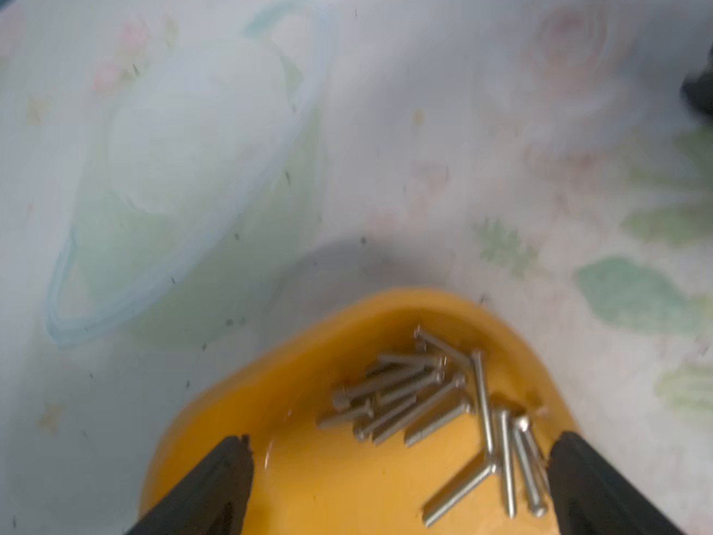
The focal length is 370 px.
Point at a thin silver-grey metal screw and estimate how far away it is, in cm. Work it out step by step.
Location: (415, 433)
Endpoints: (405, 443), (470, 400)
Apparent size = √((470 - 405)² + (443 - 400)²) = 78 px
Physical size ≈ 3.8 cm
Distance from the camera = focal length × physical size / apparent size = 370 × 3.8 / 78 = 18.0 cm
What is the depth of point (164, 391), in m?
0.218
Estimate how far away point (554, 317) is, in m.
0.175
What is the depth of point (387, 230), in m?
0.201
